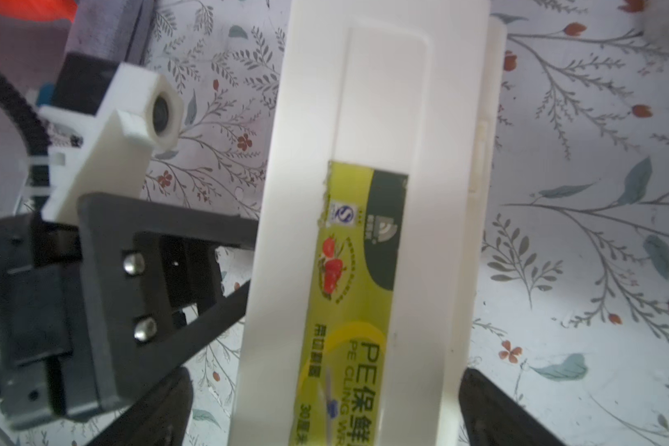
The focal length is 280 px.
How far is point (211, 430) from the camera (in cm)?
23.0
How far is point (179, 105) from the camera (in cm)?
15.0
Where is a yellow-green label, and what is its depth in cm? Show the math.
Pixel: (344, 346)
Edge pixels: (306, 320), (387, 331)
Size in the image = √((387 - 306)² + (331 - 320)²) = 82 px
True size ≈ 2.8 cm
Distance = focal length × true size / size in the image = 280 × 2.8 / 82 = 9.6 cm
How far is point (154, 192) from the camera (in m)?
0.270
